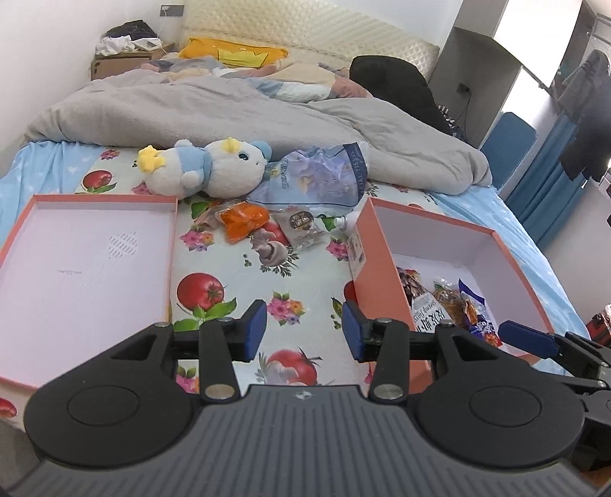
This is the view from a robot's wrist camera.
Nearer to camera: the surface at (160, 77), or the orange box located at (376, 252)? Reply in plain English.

The orange box located at (376, 252), by the look of it.

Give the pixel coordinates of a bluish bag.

(317, 180)

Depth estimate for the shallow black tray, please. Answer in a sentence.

The camera can't see the shallow black tray from here.

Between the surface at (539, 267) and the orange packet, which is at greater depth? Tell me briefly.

the surface at (539, 267)

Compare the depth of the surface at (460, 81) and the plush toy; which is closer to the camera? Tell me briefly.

the plush toy

